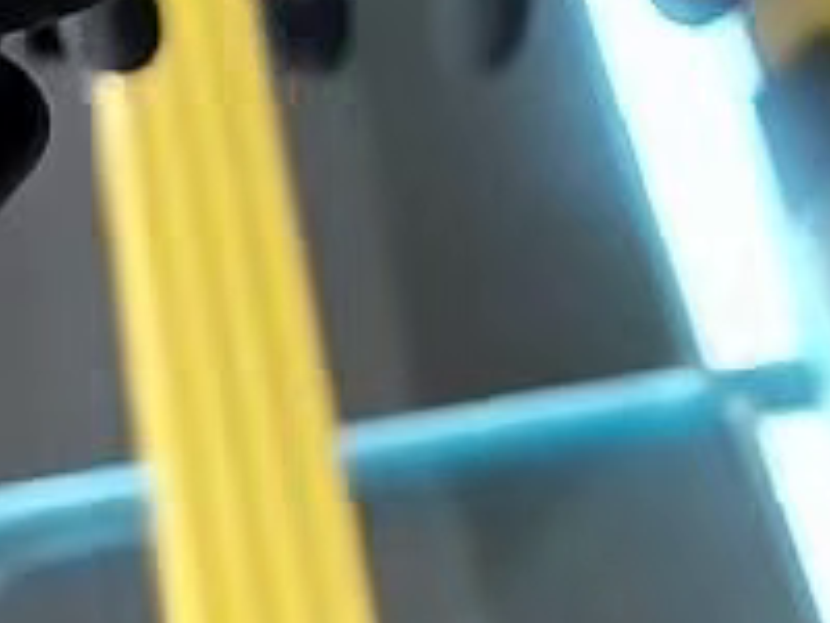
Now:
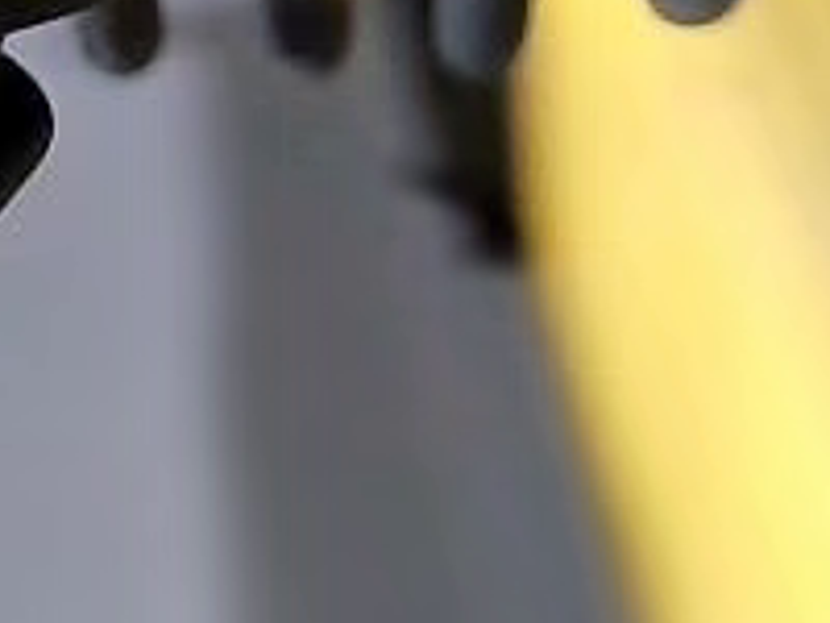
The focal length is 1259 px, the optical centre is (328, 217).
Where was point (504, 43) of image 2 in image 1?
on the gripper
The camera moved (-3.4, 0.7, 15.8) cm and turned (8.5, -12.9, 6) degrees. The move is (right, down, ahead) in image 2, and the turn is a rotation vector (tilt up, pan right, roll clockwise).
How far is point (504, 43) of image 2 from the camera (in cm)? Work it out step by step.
In image 1: it moves with the camera, so can't triangulate
Depth by eye ≈ 18.2 cm
